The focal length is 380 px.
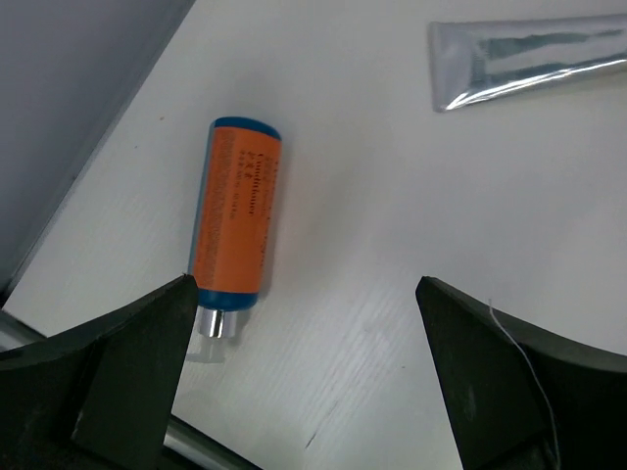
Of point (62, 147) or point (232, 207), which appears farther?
point (62, 147)

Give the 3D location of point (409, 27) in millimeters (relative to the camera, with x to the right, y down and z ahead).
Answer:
(80, -180, 323)

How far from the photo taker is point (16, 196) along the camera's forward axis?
1.028 feet

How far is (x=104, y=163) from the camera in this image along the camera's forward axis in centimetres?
32.0

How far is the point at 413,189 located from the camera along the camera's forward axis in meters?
0.321

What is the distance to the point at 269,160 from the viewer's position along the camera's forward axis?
0.278 m

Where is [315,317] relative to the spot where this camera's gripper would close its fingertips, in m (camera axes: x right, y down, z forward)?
(0.003, 0.047, 0.170)

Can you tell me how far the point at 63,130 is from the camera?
317mm

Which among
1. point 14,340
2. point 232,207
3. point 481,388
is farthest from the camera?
point 14,340

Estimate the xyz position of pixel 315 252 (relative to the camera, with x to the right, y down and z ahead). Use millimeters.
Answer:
(1, 11, 320)

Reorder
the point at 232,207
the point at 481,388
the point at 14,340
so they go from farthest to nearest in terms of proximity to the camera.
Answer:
the point at 14,340 > the point at 232,207 > the point at 481,388

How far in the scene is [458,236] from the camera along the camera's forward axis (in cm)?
32.1

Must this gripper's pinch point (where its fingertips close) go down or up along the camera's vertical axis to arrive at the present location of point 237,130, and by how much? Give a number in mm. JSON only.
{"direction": "up", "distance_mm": 95}

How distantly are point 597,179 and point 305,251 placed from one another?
10.10 inches

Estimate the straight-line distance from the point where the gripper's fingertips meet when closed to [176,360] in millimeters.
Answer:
54

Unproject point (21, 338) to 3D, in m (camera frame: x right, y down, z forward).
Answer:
(-0.247, 0.084, 0.318)

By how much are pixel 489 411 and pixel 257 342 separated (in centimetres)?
24.7

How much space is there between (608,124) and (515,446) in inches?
13.75

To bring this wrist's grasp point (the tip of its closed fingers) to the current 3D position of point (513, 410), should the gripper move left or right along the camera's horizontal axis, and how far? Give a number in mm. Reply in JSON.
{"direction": "right", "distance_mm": 45}

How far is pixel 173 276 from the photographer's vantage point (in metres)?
0.319

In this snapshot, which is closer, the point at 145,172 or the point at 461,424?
the point at 461,424

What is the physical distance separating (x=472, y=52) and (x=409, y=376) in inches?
10.85

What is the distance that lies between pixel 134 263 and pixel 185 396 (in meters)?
0.119

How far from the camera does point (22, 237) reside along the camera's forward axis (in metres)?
0.335

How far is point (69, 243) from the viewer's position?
0.319m

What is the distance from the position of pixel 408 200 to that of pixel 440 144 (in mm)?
55
